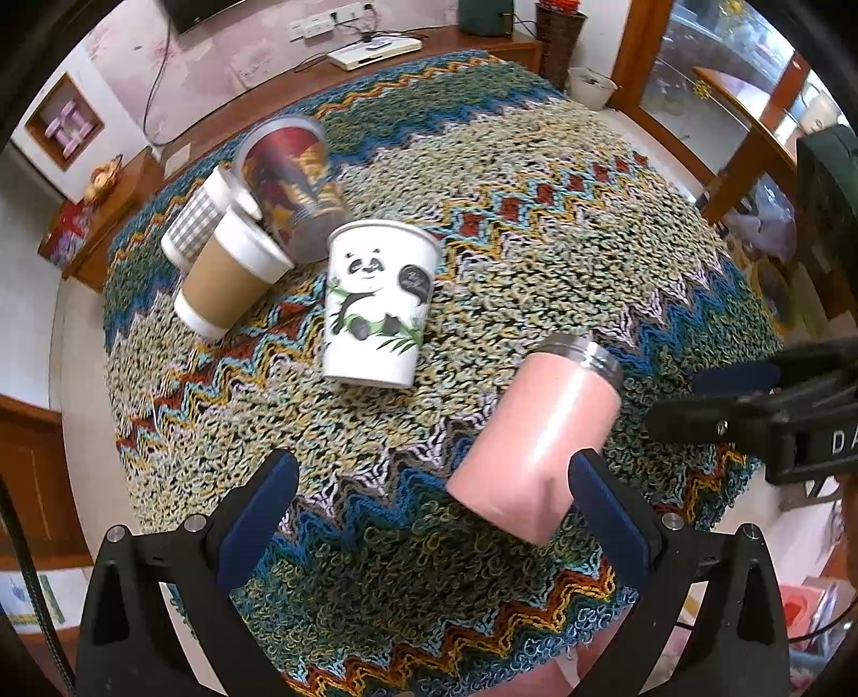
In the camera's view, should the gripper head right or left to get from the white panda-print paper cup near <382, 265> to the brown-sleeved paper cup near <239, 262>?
left
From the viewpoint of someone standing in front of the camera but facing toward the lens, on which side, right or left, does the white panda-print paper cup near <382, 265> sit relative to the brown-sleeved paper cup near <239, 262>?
left
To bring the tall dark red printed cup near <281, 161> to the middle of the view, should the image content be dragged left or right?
right
